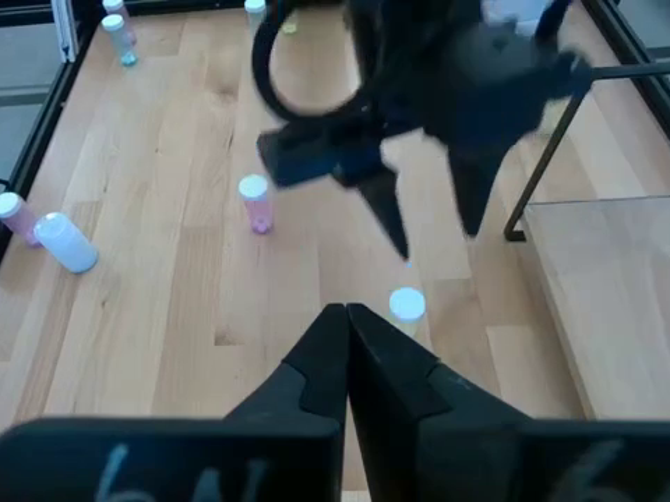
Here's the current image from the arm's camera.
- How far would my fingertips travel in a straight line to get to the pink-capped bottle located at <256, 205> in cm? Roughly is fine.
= 32
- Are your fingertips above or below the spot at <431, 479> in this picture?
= above
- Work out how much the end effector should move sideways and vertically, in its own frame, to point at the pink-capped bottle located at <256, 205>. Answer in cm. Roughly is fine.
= left by 5 / down by 5
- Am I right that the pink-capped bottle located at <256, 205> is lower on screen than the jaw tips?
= no
